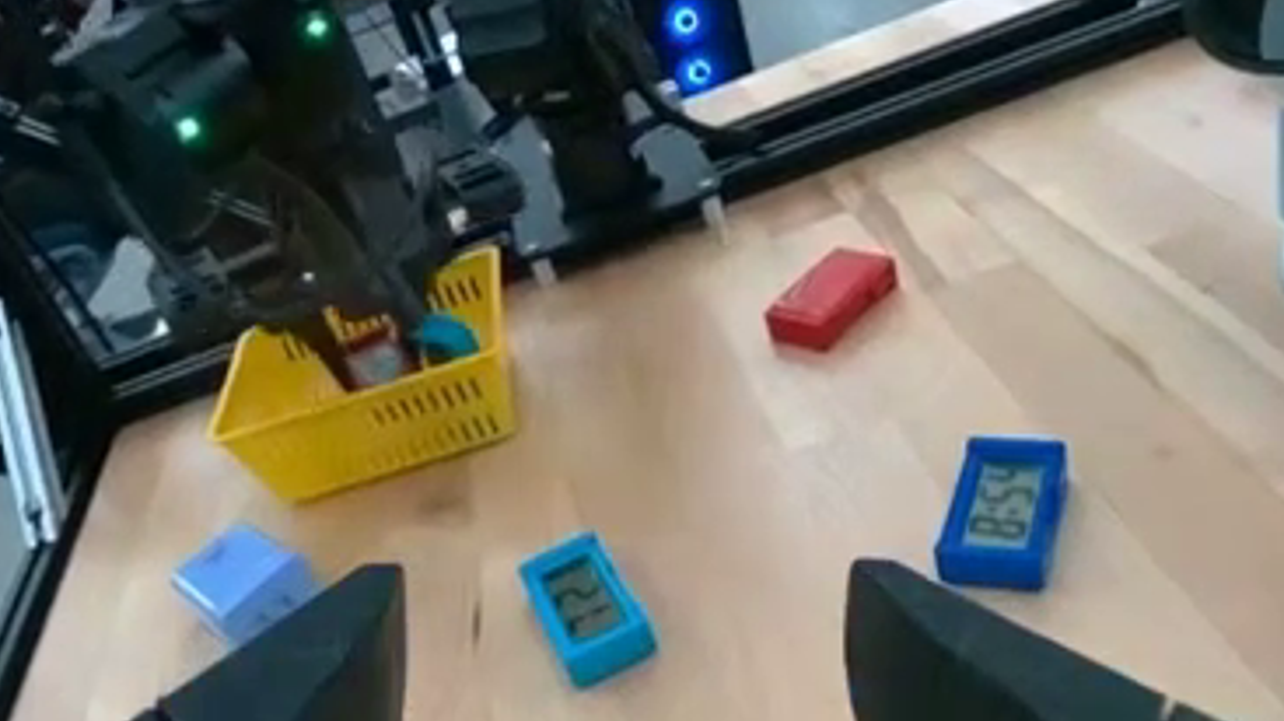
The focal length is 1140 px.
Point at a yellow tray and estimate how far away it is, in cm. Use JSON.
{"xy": [313, 439], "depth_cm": 55.6}
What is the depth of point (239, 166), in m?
0.45
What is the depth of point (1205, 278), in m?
0.48
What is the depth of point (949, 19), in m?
0.79
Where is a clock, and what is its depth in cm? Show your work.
Position in the image: (1005, 516)
Endpoints: (953, 501), (1059, 524)
Apparent size = √((1059 − 953)² + (524 − 501)²) = 108 px
Physical size ≈ 3.6 cm
Depth = focal length × physical size ÷ apparent size = 1140 × 3.6 ÷ 108 = 38.0 cm
